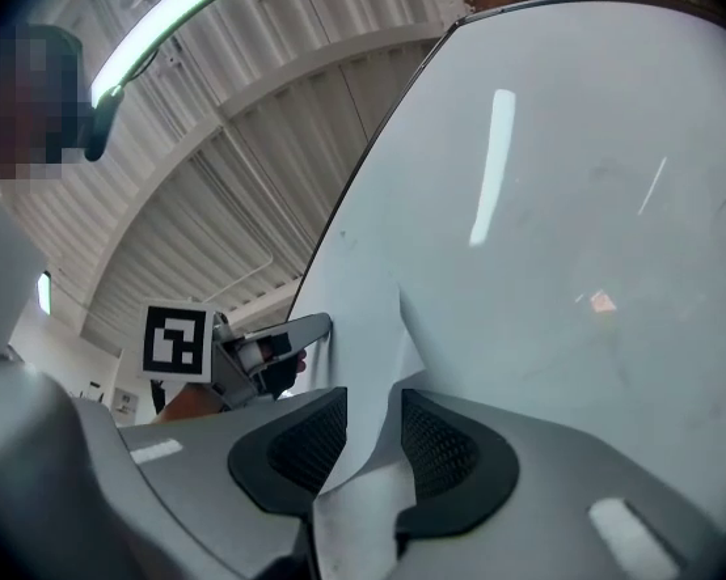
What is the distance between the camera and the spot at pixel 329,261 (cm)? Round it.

32 cm.

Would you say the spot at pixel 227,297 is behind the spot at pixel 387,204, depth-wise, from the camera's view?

Yes.

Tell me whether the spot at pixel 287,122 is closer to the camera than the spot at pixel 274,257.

Yes.

